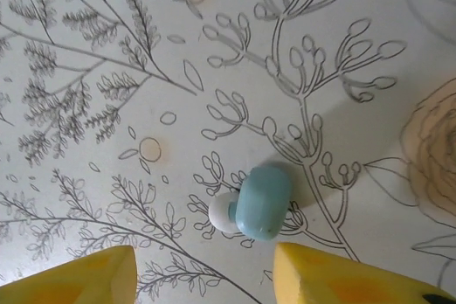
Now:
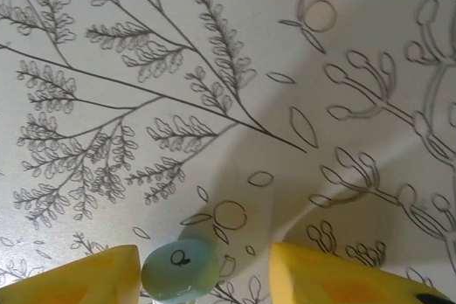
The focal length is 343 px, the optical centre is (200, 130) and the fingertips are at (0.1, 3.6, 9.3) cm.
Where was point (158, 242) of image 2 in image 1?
[105, 174]
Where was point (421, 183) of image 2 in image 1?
[278, 115]
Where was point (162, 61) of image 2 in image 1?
[105, 34]
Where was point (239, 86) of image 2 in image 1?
[151, 47]
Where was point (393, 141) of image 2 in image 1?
[254, 81]
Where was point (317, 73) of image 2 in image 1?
[199, 34]
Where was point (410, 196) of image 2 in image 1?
[271, 127]
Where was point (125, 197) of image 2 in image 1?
[84, 138]
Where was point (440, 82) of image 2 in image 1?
[280, 32]
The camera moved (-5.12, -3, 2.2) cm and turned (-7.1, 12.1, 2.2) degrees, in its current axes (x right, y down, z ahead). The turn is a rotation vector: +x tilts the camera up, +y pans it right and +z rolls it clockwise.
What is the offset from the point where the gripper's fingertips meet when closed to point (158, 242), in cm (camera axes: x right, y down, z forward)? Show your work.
In image 1: (105, 174)
Lens distortion: small
Without the rotation = (105, 174) rotated by (7.1, -12.1, -2.2) degrees = (23, 138)
Shift in x = 23 − 158 = -135 px
Pixels from centre = 23 − 200 = -177 px
Depth = (focal length × move right − pixels from centre × move ahead) ÷ shift = (343 × (-5.12) − (-177) × 2.2) ÷ (-135) = (-1756.16 − (-389.4)) ÷ (-135) = -1366.76 ÷ (-135) = 10.1 cm
Right of the camera = (x − centre x) × depth ÷ focal length = (158 − 200) × 10.1 ÷ 343 = -1.2 cm
Down from the camera = (y − centre y) × depth ÷ focal length = (242 − 130) × 10.1 ÷ 343 = 3.3 cm
Offset = (right, down, depth) − fingertips = (-1.2, 3.3, 10.1) − (0.1, 3.6, 9.3) = (-1.3, -0.3, 0.8) cm
If I closed now, would that point be between the fingertips? maybe
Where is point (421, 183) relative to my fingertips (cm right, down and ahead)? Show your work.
In image 1: (278, 115)
Lens distortion: small
Without the rotation = (278, 115) rotated by (7.1, -12.1, -2.2) degrees = (203, 71)
Shift in x = 203 − 421 = -218 px
Pixels from centre = 203 − 200 = 3 px
Depth = (focal length × move right − pixels from centre × move ahead) ÷ shift = (343 × (-5.12) − 3 × 2.2) ÷ (-218) = (-1756.16 − 6.6) ÷ (-218) = -1762.76 ÷ (-218) = 8.1 cm
Right of the camera = (x − centre x) × depth ÷ focal length = (421 − 200) × 8.1 ÷ 343 = 5.2 cm
Down from the camera = (y − centre y) × depth ÷ focal length = (183 − 130) × 8.1 ÷ 343 = 1.3 cm
Offset = (right, down, depth) − fingertips = (5.2, 1.3, 8.1) − (0.1, 3.6, 9.3) = (5.1, -2.3, -1.2) cm
If I closed now, would that point be between the fingertips? no
